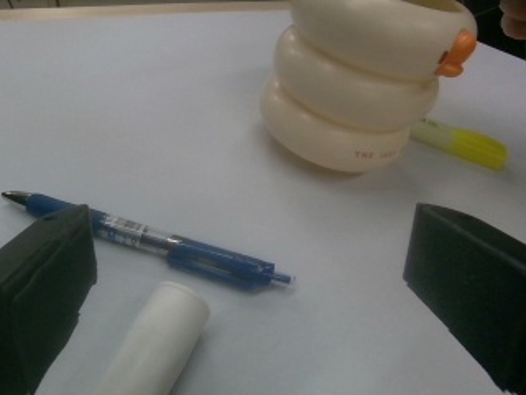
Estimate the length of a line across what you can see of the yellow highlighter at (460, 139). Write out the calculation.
Actual size ≈ 2.3 cm
Endpoints: (455, 155), (465, 128)
Apparent size = √((465 − 455)² + (155 − 128)²) = 29 px
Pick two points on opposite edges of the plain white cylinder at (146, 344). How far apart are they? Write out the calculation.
Actual size ≈ 2.3 cm
Endpoints: (127, 333), (184, 365)
Apparent size = √((184 − 127)² + (365 − 333)²) = 65 px
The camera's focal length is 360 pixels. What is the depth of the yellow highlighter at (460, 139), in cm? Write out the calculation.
Depth = focal length × actual size ÷ apparent size = 360 × 2.3 ÷ 29 = 28.6 cm
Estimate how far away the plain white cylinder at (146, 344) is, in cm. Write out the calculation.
Depth = focal length × actual size ÷ apparent size = 360 × 2.3 ÷ 65 = 12.7 cm
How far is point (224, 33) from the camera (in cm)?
40.4
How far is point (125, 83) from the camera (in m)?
0.292
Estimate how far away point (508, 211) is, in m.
0.243
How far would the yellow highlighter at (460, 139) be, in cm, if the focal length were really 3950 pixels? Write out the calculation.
Depth = focal length × actual size ÷ apparent size = 3950 × 2.3 ÷ 29 = 313.3 cm
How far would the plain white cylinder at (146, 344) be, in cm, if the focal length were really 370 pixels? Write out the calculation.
Depth = focal length × actual size ÷ apparent size = 370 × 2.3 ÷ 65 = 13.1 cm
